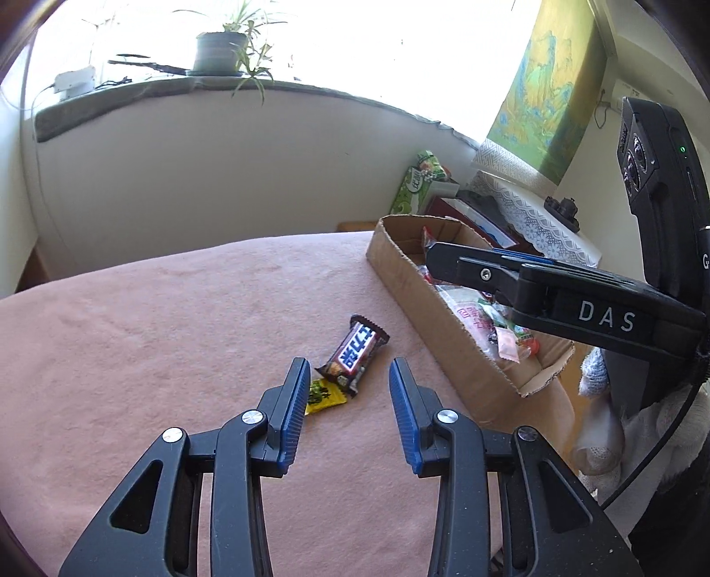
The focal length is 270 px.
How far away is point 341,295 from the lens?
0.295 m

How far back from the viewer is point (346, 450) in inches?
7.04

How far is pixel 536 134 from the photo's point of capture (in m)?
1.045

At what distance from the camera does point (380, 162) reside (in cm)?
81.5

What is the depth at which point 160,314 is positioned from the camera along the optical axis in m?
0.211

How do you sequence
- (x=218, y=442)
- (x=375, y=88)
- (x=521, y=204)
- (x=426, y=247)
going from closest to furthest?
(x=218, y=442)
(x=426, y=247)
(x=521, y=204)
(x=375, y=88)

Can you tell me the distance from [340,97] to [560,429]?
2.689 ft

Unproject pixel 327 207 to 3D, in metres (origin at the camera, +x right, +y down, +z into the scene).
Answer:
(-0.072, -0.281, 0.842)

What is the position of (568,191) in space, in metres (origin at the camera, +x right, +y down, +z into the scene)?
(1.786, -0.856, 1.585)

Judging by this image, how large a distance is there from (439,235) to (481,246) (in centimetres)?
6.6

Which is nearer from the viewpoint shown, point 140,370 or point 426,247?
point 140,370

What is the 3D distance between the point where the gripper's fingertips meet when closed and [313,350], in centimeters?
11.1

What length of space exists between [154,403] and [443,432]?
200 mm

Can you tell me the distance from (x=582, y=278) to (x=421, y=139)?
943 mm

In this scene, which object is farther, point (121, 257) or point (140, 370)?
point (121, 257)

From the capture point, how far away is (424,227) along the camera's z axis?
369 millimetres

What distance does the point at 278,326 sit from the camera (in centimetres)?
24.4

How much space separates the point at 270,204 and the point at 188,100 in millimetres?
382

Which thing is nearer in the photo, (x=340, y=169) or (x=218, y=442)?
(x=218, y=442)

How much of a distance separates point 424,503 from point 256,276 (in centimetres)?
26.6

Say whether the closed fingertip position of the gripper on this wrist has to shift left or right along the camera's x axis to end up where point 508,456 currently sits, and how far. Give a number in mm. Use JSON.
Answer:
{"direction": "right", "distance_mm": 45}

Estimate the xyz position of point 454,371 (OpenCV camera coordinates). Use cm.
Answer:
(9.8, 7.1, 23.8)

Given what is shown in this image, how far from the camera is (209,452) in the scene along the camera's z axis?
0.064 m

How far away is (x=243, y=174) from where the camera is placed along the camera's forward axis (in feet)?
1.995

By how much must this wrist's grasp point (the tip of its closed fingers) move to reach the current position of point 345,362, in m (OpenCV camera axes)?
(-0.004, 0.019, 0.083)

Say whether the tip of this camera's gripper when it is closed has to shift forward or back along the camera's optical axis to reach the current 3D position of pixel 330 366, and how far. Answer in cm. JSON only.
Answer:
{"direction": "forward", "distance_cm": 7.9}

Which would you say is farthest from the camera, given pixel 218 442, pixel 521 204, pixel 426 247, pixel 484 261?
pixel 521 204
